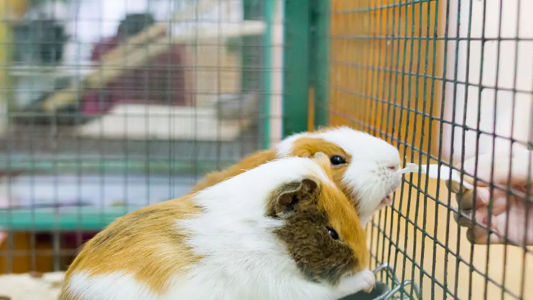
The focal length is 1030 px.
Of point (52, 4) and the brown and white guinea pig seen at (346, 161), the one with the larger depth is point (52, 4).
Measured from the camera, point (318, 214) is sixty-six centimetres away.
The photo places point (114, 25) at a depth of one hundred centimetres.
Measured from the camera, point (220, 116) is one hundred one centimetres away.
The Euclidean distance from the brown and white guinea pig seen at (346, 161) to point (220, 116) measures thirty centimetres.
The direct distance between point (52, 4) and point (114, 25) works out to six centimetres.
